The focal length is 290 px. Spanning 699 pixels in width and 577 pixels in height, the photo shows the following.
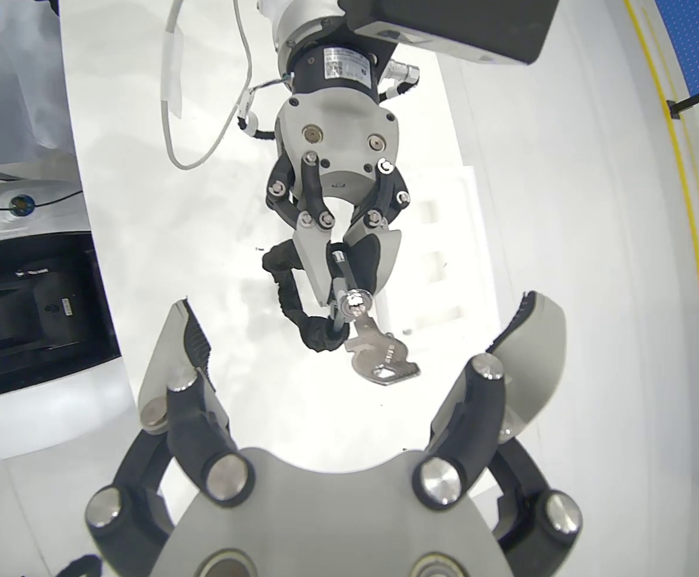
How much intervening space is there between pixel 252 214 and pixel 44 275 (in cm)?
58.5

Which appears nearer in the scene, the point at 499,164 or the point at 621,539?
the point at 499,164

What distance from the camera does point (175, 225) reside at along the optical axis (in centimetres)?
38.6

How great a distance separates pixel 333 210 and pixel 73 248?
0.611 metres

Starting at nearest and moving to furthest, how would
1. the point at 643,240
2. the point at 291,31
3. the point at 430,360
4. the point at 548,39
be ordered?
the point at 291,31 < the point at 430,360 < the point at 548,39 < the point at 643,240

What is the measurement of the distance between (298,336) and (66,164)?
1.962 ft

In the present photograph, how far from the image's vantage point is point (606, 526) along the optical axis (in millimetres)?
1466

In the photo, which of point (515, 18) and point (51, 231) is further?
point (51, 231)

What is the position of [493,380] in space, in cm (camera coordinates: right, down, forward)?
(3.8, 2.4, 7.5)

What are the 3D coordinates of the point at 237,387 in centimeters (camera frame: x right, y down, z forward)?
(-16.5, 14.6, 40.9)

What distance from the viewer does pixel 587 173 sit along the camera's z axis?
4.841 feet

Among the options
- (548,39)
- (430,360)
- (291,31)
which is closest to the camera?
(291,31)

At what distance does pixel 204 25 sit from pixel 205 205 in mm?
281

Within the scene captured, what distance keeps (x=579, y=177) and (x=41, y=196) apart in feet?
6.922

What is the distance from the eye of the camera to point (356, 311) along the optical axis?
153 millimetres

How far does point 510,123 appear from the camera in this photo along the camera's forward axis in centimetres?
132.7

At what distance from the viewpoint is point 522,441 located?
4.266ft

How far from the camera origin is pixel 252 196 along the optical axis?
41.7cm

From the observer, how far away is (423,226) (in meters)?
0.464

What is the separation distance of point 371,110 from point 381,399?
426mm

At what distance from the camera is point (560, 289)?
1.392m

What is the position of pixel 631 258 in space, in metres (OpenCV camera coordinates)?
(1.639, -0.172, 1.569)

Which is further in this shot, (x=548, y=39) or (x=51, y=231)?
(x=548, y=39)
